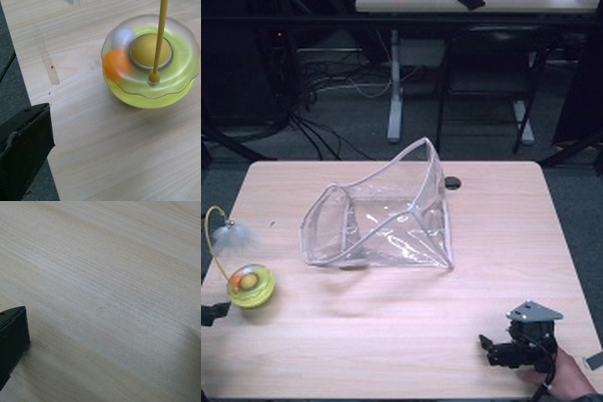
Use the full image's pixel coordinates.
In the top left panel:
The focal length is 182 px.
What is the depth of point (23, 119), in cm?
7.4
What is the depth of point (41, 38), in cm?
22.1
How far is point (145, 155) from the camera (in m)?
0.185
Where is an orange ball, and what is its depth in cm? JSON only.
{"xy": [114, 63], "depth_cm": 15.3}
